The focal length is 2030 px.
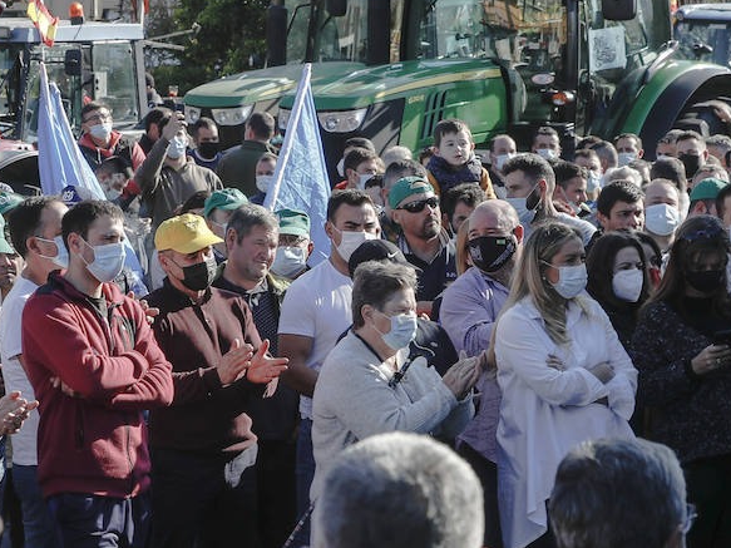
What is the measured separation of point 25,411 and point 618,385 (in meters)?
2.10

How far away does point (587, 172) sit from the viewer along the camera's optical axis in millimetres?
13296

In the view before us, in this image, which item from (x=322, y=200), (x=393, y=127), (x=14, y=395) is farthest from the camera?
(x=393, y=127)

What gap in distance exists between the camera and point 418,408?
22.3ft

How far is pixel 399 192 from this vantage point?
9.51 meters

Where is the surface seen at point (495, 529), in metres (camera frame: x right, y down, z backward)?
(0.47, 0.93, -7.40)

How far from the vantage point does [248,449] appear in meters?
7.69

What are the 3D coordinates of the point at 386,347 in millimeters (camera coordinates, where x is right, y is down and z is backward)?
(71, 248, -6817)

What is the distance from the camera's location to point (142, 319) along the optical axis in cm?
706

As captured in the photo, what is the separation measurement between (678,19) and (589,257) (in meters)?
17.3

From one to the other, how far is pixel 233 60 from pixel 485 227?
2812cm

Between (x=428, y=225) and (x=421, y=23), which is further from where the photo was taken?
(x=421, y=23)

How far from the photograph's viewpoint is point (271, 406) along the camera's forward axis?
317 inches

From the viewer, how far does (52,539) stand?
23.1ft

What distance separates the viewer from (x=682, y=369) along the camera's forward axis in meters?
7.58

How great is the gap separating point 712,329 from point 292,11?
13781mm

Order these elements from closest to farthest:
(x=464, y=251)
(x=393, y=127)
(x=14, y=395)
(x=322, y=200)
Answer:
(x=14, y=395)
(x=464, y=251)
(x=322, y=200)
(x=393, y=127)

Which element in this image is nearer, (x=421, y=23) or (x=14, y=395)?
(x=14, y=395)

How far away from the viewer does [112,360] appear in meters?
6.68

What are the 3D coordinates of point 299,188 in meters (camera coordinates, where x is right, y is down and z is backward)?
(-0.36, -0.46, -10.92)

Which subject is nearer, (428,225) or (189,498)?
(189,498)

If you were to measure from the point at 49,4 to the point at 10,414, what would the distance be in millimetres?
38834

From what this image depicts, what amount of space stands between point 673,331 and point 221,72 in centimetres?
2967
